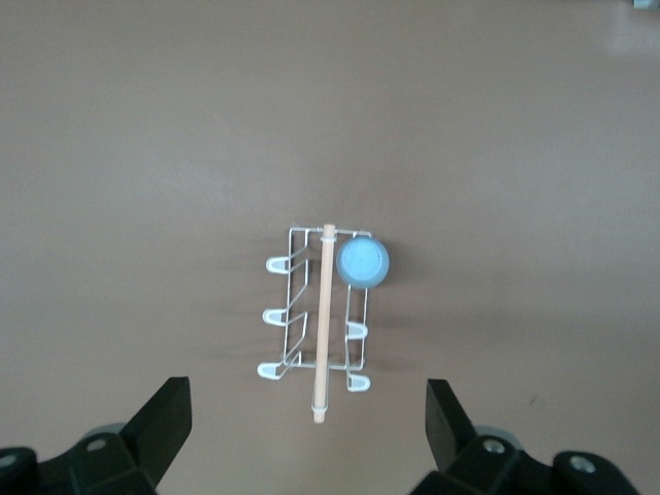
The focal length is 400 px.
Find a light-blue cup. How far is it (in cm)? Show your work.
Position in the image: (363, 258)
Edge pixels: (336, 262), (388, 262)
Size in the image = 388 - 336 = 52 px
Actual size ≈ 6.5 cm
Distance = focal length · actual size / size in the image = 400 · 6.5 / 52 = 50.0 cm
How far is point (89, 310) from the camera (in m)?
0.674
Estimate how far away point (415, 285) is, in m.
0.662
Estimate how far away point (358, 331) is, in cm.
50.9
